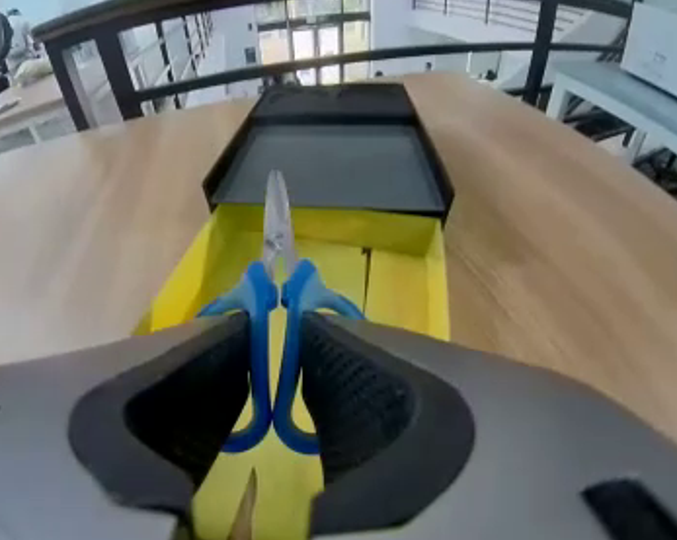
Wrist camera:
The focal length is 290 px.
camera range to the point at (449, 117) ... 0.467 m
yellow tray (x, y) ... (406, 277)
